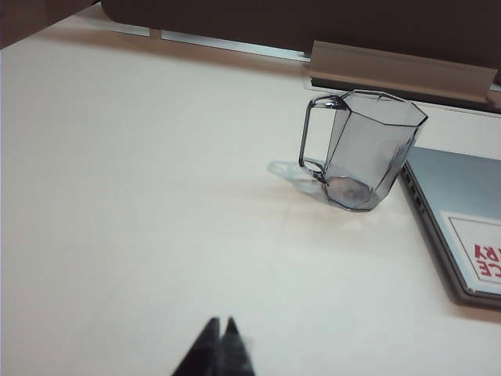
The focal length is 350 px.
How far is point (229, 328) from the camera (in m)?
0.245
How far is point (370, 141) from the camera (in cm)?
31.4
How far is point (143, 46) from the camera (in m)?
0.689
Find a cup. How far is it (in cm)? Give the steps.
Location: (364, 150)
Edges: (319, 198), (376, 91)
Size in the image = sqrt((376 - 319)**2 + (198 - 91)**2) = 121 px
Real size ~ 12.2 cm
Distance = focal length * real size / size in the image = 350 * 12.2 / 121 = 35.3 cm
